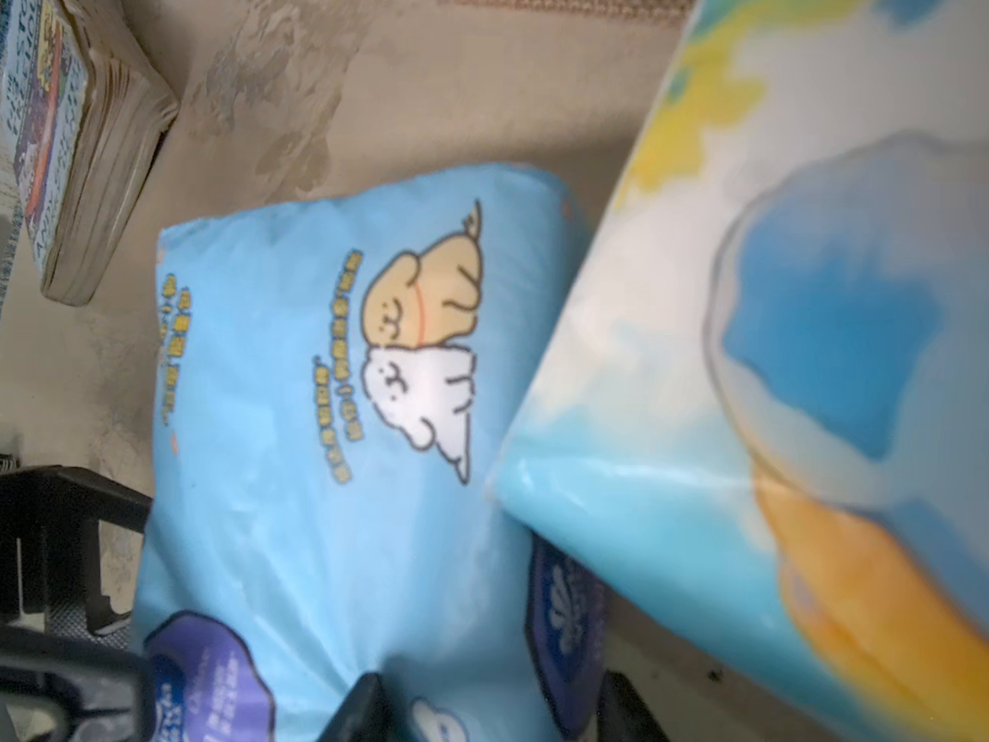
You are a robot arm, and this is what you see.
If a finger tracing straight across the picture must touch the white elephant pack located at (871,436) before the light blue pack located at (358,321), does it start from the left or right?
Right
If this image had been mistakenly mirrored left-to-right, on which side of the light blue pack located at (358,321) would the white elephant pack located at (871,436) appear, left or right?
Left
If you ran a tape measure from the lens to each object, which of the light blue pack located at (358,321) or the white elephant pack located at (871,436) would give the smaller reading?
The white elephant pack
Would the white elephant pack located at (871,436) have a bigger row number than the light blue pack located at (358,321) in an image array where row 0 is the top?
Yes
If a depth map placed the white elephant pack located at (871,436) at the distance where the light blue pack located at (358,321) really is, would the mapped distance for the white elephant pack located at (871,436) be too high or too low?
Too high
